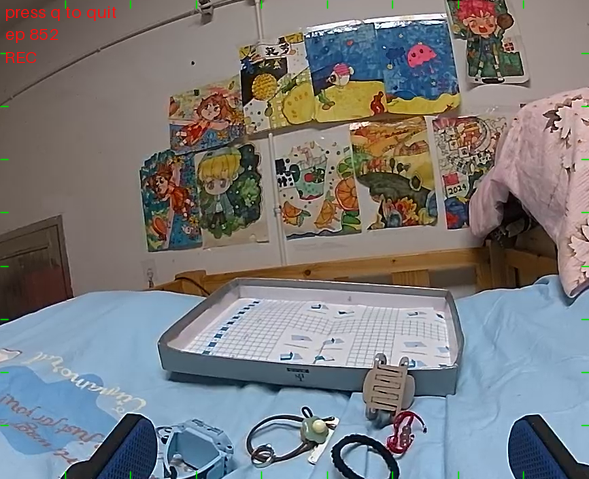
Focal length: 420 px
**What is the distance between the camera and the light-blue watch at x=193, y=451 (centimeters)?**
Approximately 29.4 cm

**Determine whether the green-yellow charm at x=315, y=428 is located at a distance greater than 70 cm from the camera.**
Nope

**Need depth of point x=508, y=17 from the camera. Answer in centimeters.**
Approximately 119.3 cm

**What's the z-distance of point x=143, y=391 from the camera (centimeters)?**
Approximately 44.8 cm

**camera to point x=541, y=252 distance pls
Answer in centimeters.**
Approximately 86.5 cm

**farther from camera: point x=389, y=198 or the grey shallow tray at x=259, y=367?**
Point x=389, y=198

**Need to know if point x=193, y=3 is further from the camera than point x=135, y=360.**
Yep

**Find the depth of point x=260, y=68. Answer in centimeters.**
Approximately 142.1 cm

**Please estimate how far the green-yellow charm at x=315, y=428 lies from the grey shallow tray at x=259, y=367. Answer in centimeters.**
Approximately 12.4 cm

